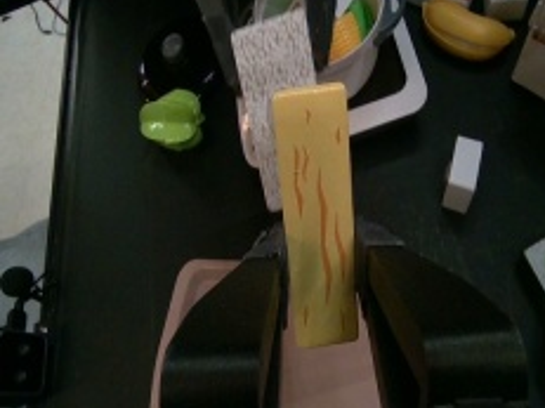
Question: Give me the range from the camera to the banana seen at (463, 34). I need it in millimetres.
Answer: 379

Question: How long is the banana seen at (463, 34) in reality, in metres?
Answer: 0.083

